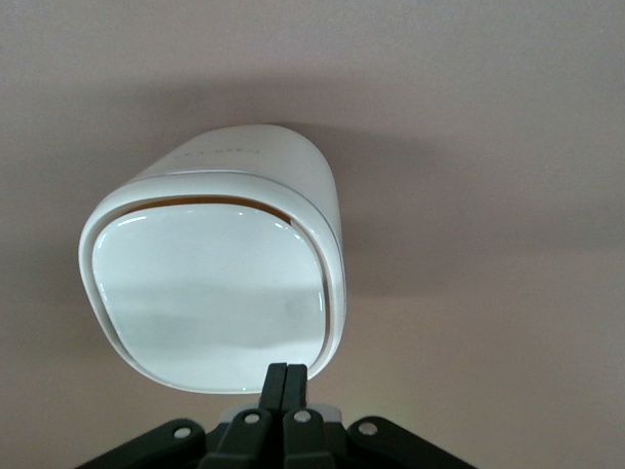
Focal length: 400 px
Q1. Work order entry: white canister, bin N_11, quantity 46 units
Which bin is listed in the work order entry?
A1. The bin listed is N_11.

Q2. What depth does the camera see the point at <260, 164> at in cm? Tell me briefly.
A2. Roughly 20.7cm from the viewpoint.

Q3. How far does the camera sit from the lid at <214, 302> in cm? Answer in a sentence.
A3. I'd say 20.0cm.

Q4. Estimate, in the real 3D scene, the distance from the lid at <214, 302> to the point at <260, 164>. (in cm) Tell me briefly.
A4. Looks like 7.5cm.

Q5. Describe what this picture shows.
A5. A white rounded container-like object with a shiny top sits on a plain surface, with a black gripper at the bottom edge of the view.

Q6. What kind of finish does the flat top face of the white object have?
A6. Smooth and glossy

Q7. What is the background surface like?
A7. It is a plain, greyish-beige surface with soft shadows on it.

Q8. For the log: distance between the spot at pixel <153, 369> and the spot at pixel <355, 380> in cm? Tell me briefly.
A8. About 24.3cm apart.

